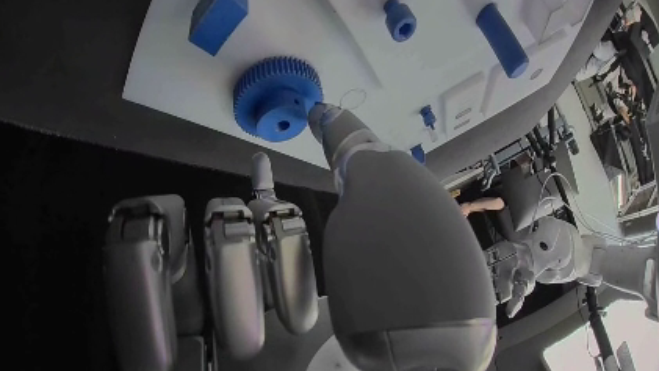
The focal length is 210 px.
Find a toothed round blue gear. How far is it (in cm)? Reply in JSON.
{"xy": [277, 97], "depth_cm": 11.8}
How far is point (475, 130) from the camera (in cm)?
33.8
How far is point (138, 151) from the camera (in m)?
0.135
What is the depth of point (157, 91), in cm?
9.8
